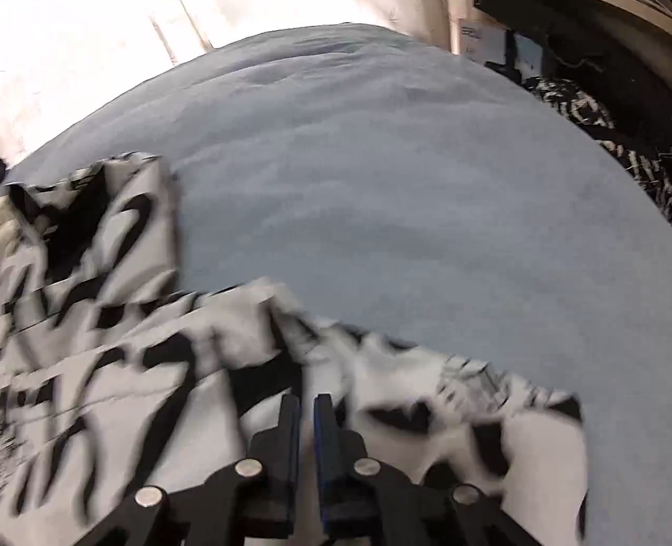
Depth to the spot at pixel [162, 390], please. 14.3 centimetres
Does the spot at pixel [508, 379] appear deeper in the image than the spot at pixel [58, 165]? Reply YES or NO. NO
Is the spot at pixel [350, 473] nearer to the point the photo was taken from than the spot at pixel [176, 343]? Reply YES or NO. YES
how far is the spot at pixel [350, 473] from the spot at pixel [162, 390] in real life 11.6 centimetres
